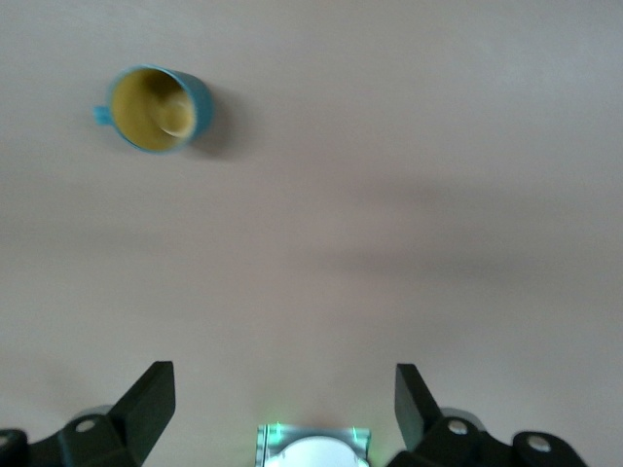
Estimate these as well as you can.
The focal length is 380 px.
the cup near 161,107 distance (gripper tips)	0.390 meters
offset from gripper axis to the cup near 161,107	left 0.168 meters / up 0.177 meters
